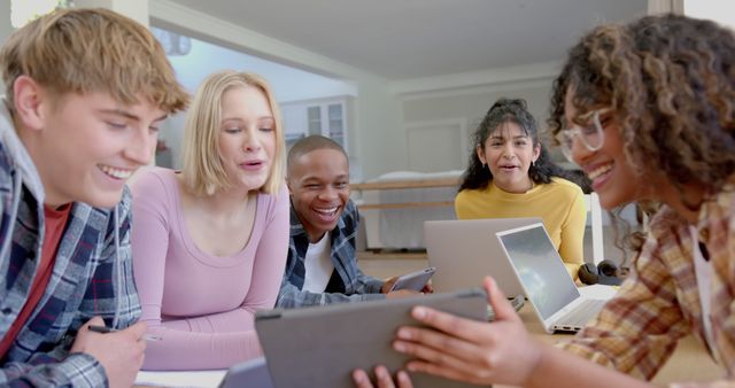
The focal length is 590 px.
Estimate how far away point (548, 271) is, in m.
1.372
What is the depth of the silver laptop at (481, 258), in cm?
158.9
